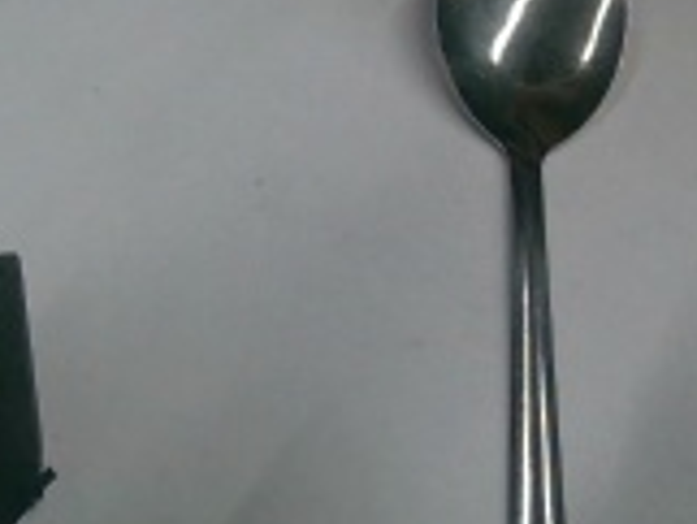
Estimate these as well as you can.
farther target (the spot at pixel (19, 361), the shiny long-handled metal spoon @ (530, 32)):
The shiny long-handled metal spoon @ (530, 32).
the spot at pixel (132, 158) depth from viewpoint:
0.163 m.
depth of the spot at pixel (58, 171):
0.161 m.
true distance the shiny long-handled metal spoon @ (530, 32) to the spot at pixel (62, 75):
0.086 m.
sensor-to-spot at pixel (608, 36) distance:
0.170 m.
